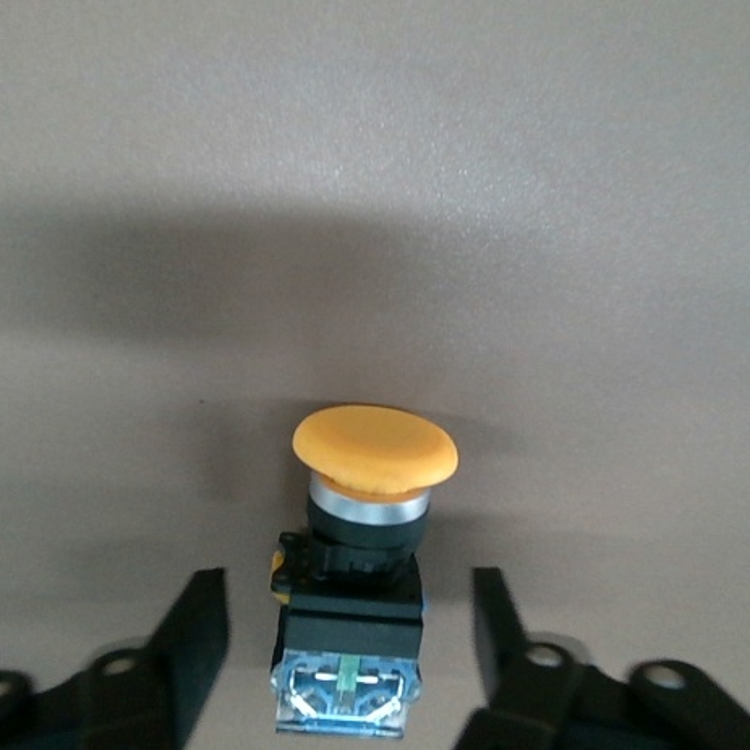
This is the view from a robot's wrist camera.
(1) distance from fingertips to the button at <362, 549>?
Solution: roughly 2.5 cm
